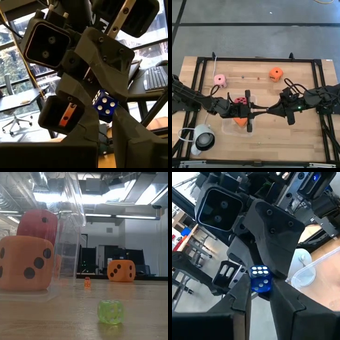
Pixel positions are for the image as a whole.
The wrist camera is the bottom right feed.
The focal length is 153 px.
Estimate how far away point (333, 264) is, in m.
0.520
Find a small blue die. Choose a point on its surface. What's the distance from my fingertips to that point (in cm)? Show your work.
Where the fingertips would meet: pixel (262, 281), depth ≈ 10.9 cm
Small blue die: pixel (261, 280), depth ≈ 10.4 cm
Forward = object depth - fingertip depth = 10.4 - 10.9 = -0.5 cm
Right of the fingertips ≈ -0.1 cm
Down from the fingertips ≈ -0.1 cm
Straight-line distance = √(forward² + right² + down²) = √((-0.5)² + (-0.1)² + (-0.1)²) = 0.5 cm
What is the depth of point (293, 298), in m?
0.071
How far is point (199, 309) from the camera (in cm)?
326.4
